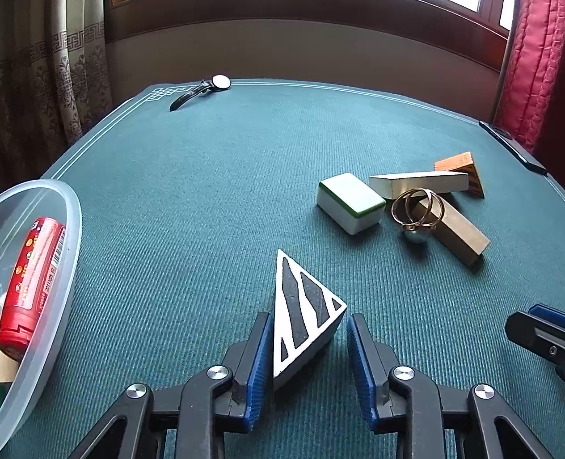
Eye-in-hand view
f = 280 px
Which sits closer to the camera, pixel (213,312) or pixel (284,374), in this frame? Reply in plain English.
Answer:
Pixel (284,374) is closest.
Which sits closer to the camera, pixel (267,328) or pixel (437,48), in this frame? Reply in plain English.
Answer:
Pixel (267,328) is closest.
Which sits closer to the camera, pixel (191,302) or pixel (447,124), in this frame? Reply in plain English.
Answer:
Pixel (191,302) is closest.
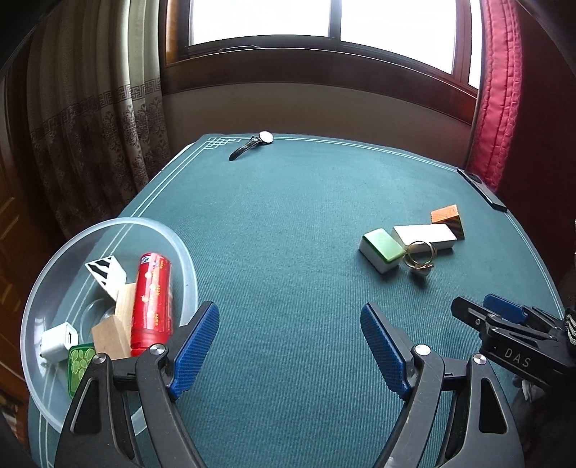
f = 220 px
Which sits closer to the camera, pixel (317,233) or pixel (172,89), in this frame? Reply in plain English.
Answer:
Pixel (317,233) is closest.
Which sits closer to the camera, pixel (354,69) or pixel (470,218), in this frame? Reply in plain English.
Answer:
Pixel (470,218) is closest.
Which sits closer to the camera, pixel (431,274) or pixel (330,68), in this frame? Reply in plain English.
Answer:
Pixel (431,274) is closest.
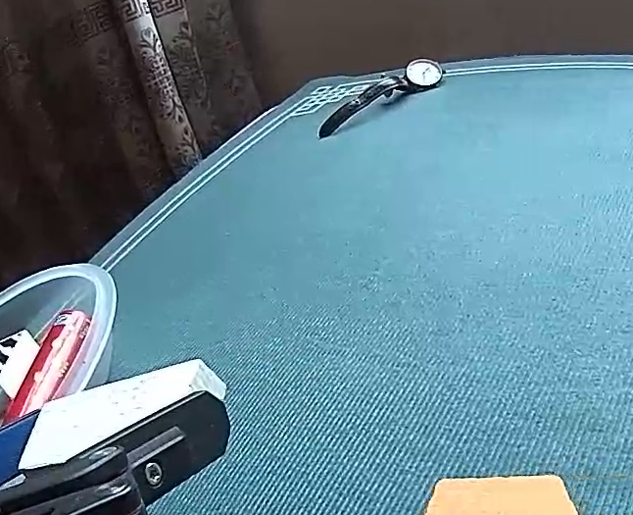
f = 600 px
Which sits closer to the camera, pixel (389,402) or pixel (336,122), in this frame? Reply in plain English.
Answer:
Pixel (389,402) is closest.
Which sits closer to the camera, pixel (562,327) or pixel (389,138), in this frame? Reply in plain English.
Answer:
Pixel (562,327) is closest.
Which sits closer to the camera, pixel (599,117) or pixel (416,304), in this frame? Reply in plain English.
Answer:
Pixel (416,304) is closest.
